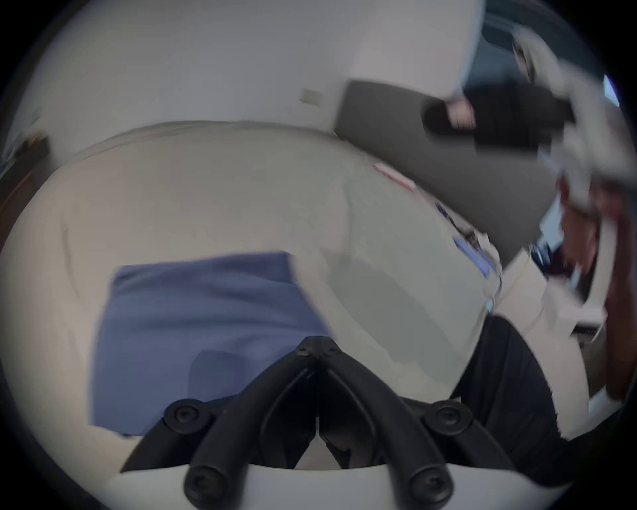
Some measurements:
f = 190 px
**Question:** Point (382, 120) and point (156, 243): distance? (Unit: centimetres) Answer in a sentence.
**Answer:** The real-world distance between point (382, 120) and point (156, 243) is approximately 126.6 cm.

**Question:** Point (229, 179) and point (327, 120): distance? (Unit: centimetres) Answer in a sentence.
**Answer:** The real-world distance between point (229, 179) and point (327, 120) is approximately 128.7 cm.

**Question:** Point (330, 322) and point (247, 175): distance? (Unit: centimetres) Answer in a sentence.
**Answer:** The real-world distance between point (330, 322) and point (247, 175) is approximately 39.3 cm.

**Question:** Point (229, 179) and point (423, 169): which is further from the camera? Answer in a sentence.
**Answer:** When point (229, 179) and point (423, 169) are compared by camera distance, the farther is point (423, 169).

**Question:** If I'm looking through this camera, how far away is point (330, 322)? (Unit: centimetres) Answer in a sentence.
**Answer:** Seen from the camera, point (330, 322) lies at a depth of 21.7 cm.

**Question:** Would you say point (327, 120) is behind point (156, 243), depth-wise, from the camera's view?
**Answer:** Yes.

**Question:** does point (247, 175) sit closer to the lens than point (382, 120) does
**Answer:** Yes.

